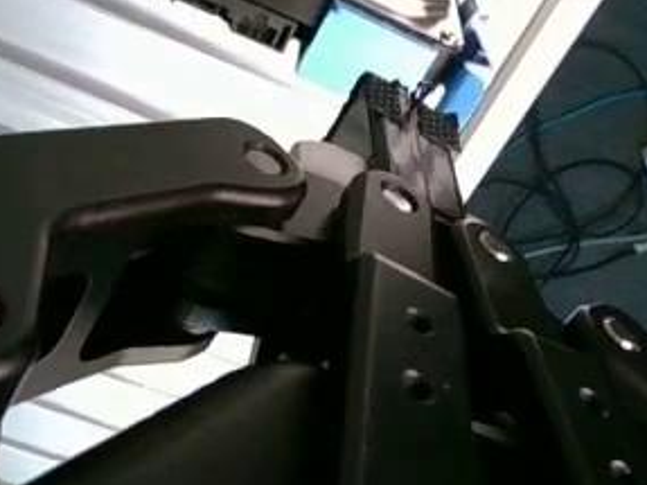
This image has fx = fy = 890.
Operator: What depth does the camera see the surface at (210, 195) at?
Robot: 103 mm
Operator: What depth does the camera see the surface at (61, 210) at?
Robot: 88 mm
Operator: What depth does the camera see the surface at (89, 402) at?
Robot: 493 mm
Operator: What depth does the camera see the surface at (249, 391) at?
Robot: 86 mm
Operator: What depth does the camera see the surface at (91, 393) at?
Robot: 490 mm
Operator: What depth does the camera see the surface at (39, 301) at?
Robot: 78 mm
